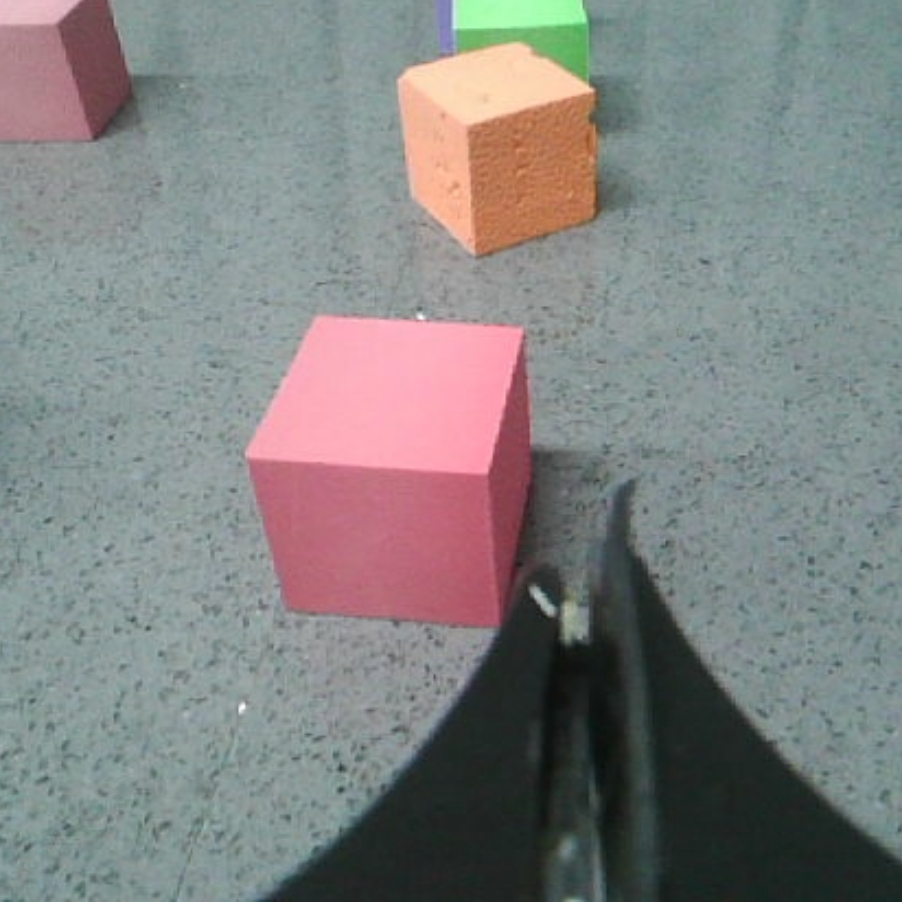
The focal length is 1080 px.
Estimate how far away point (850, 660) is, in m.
0.288
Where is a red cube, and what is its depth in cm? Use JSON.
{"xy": [388, 458], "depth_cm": 26.7}
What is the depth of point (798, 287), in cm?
42.6
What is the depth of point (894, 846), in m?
0.248
